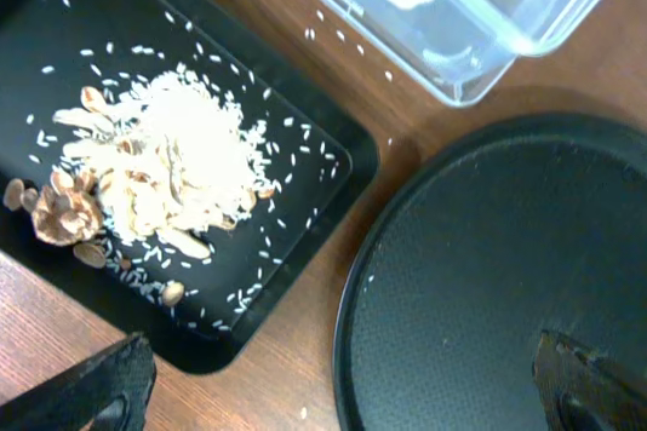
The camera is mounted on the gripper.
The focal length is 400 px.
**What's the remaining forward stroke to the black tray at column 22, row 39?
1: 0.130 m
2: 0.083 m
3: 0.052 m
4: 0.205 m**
4: 0.205 m

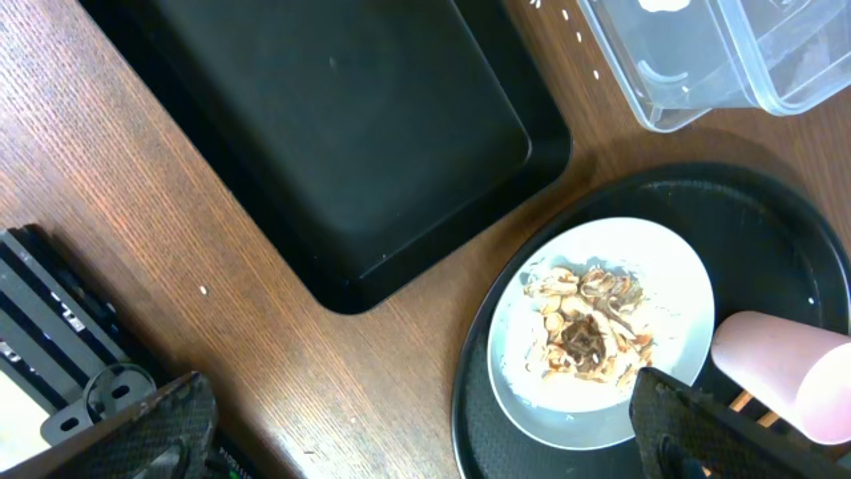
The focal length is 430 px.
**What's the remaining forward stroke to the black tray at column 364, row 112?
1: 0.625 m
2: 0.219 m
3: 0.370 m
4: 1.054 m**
2: 0.219 m

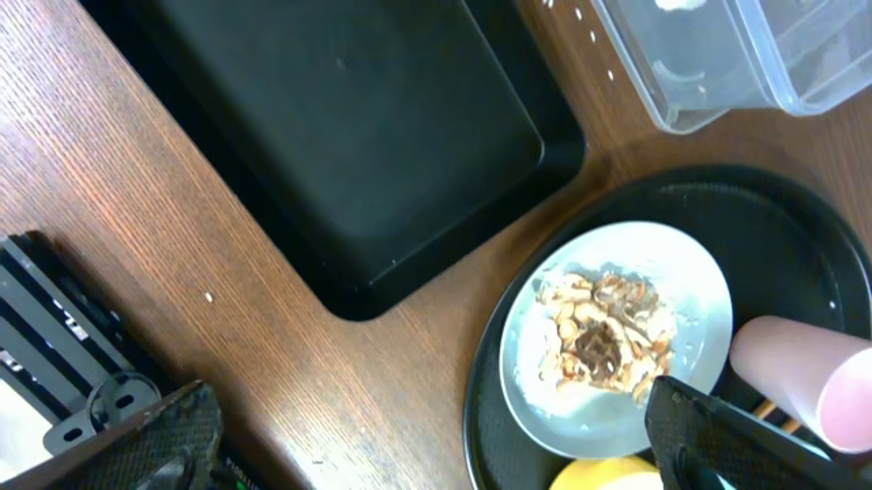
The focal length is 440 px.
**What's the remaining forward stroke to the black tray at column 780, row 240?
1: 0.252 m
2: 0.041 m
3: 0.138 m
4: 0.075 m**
1: 0.252 m

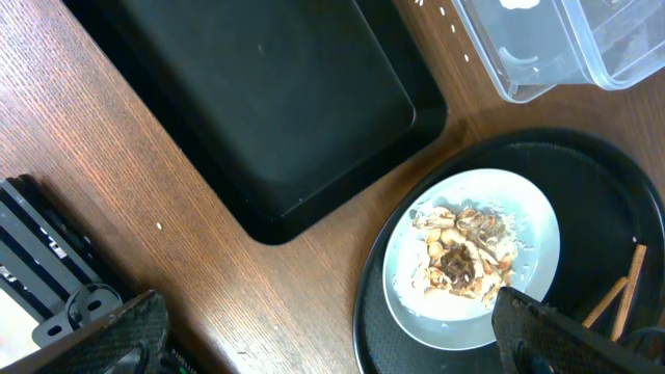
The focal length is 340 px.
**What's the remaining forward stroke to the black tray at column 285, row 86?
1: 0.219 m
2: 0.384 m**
1: 0.219 m

